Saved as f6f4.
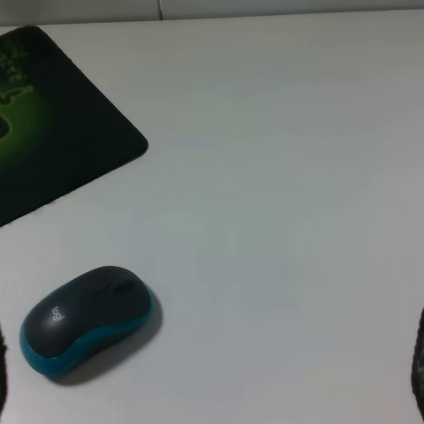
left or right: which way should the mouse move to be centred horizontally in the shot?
Right
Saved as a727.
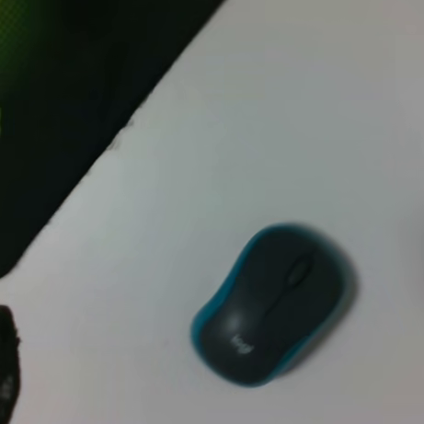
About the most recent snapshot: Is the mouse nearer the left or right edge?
Right
